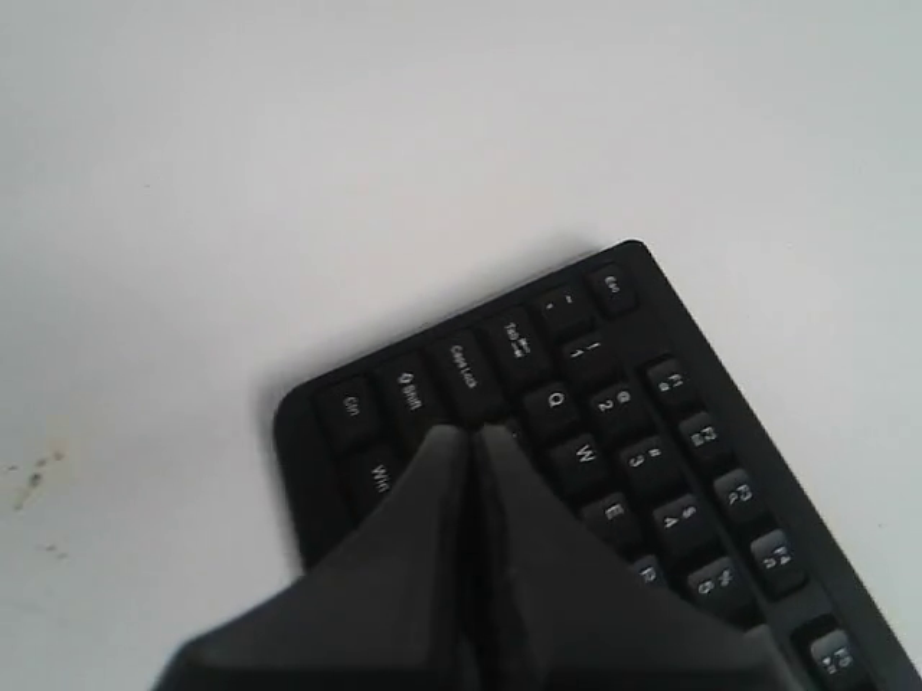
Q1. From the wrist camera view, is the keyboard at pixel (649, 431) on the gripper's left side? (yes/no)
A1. No.

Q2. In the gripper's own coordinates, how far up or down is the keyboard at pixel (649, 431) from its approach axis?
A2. Down by 3.7 cm.

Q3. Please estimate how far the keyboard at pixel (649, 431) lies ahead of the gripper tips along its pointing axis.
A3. 9.2 cm.

